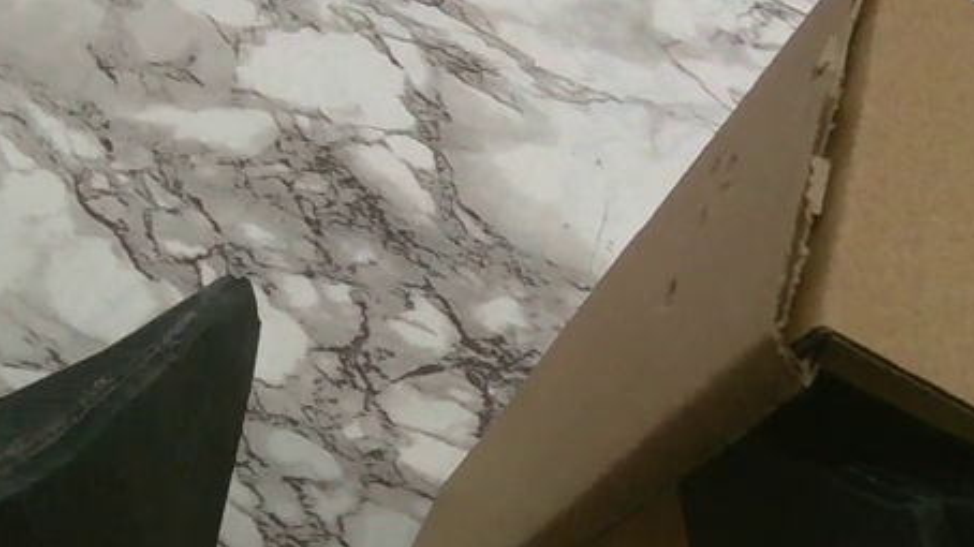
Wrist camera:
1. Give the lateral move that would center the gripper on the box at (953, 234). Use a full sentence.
Compared with the fingertips, the box at (953, 234) sits off to the side by 1.7 in right.
